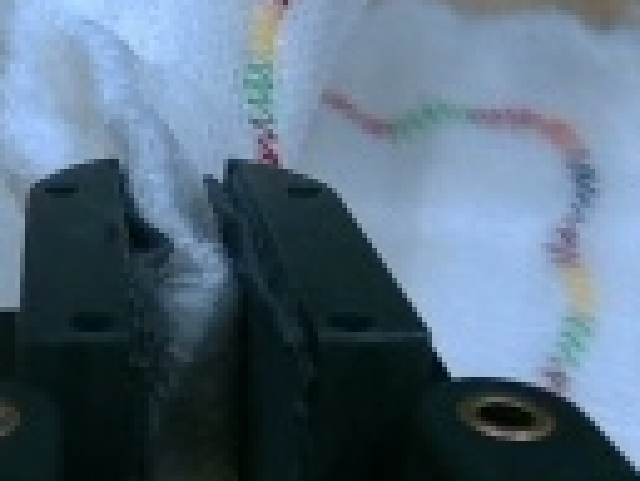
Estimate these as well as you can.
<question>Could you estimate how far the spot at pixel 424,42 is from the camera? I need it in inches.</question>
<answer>8.9 in</answer>
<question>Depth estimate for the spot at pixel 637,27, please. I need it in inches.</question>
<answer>9.3 in</answer>
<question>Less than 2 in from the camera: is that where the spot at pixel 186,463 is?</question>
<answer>No</answer>
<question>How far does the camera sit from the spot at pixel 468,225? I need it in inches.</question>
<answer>7.9 in</answer>
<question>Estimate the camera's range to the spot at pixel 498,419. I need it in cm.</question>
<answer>7.9 cm</answer>
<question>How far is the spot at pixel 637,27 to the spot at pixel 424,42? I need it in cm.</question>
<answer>4.4 cm</answer>
